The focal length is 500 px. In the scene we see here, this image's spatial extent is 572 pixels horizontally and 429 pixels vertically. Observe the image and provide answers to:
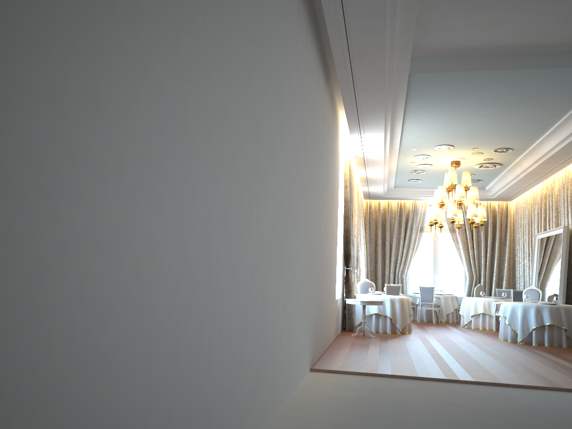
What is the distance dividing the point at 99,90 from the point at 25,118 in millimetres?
361

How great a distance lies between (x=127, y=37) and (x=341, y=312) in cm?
1008

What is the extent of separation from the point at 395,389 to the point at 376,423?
1.47 meters

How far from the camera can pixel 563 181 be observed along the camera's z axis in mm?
12272

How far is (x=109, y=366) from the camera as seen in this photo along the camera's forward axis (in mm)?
1666

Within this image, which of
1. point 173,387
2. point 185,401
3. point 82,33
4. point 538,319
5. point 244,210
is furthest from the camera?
point 538,319

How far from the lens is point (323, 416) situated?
4.33 m

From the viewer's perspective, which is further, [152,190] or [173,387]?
[173,387]

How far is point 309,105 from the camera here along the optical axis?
19.5 ft

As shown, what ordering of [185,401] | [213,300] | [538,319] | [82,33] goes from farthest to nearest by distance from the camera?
[538,319], [213,300], [185,401], [82,33]

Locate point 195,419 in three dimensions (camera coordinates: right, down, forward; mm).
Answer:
(-449, 1015, 2448)

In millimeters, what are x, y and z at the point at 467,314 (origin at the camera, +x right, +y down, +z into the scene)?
(5049, 2784, 13755)

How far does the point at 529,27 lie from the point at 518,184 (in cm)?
832

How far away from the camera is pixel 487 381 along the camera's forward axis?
6094 millimetres

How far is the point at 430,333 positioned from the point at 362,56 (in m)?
7.64

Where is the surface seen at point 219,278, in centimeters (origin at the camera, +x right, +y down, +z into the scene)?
(-37, 36, 277)

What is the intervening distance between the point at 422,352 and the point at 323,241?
2705 millimetres

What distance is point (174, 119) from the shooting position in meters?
2.14

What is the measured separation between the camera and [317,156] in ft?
22.1

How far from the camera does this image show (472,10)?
20.3 feet

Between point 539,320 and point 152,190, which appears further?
point 539,320

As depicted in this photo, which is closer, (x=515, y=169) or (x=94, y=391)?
(x=94, y=391)

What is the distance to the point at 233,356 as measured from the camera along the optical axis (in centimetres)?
306
